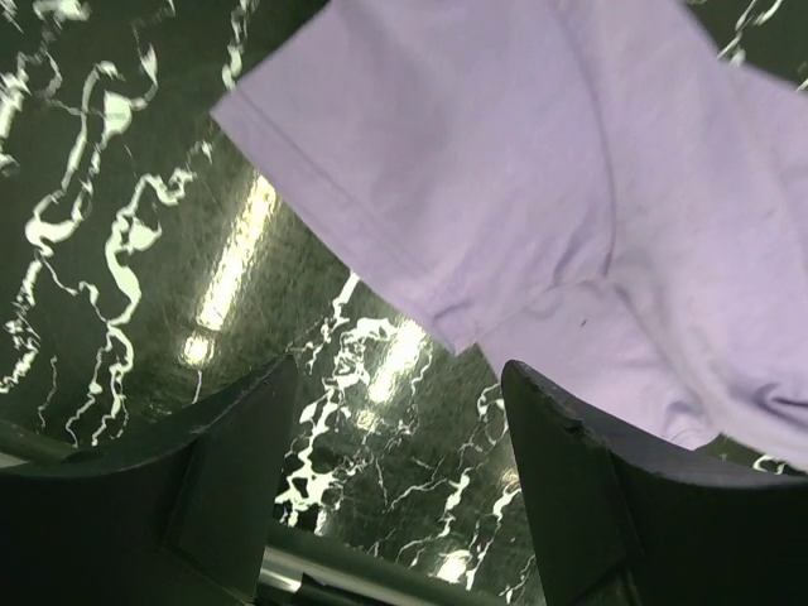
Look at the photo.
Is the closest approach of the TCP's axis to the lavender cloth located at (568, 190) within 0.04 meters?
Nope
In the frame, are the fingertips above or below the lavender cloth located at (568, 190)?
Below
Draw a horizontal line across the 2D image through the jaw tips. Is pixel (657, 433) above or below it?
Below
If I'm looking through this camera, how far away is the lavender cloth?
0.246 meters
